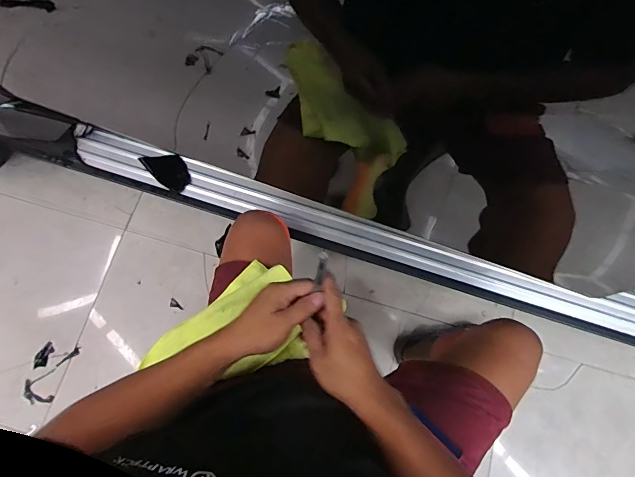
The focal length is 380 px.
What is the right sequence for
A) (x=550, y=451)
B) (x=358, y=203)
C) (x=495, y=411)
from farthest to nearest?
1. (x=550, y=451)
2. (x=358, y=203)
3. (x=495, y=411)

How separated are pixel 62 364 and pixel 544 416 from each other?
4.580 ft

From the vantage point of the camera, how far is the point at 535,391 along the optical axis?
3.639 feet

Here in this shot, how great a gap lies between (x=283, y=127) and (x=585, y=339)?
1063mm

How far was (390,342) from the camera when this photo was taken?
112.0 cm

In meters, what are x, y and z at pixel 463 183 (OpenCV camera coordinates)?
(0.438, -0.165, 1.152)

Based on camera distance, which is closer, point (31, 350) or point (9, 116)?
point (9, 116)

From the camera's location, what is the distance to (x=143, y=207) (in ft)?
4.01

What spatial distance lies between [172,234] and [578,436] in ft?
4.32

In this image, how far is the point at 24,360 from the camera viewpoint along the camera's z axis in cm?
114.0

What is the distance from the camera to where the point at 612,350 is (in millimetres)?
1124

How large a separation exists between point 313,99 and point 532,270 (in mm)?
496

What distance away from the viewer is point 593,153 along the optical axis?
1.28m

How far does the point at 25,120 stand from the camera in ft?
2.93

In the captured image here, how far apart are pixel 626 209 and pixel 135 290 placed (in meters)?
1.58

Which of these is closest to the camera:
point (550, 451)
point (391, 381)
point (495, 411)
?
point (495, 411)

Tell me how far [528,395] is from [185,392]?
3.478ft

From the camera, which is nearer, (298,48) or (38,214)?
(298,48)

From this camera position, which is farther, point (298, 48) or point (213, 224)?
point (213, 224)

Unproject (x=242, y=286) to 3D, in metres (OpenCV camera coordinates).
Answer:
(-0.121, 0.077, 0.621)

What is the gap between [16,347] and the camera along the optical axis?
45.26 inches

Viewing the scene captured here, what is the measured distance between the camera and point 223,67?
4.097 feet

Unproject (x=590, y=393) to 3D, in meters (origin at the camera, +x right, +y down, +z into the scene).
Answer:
(0.766, 0.437, 1.081)
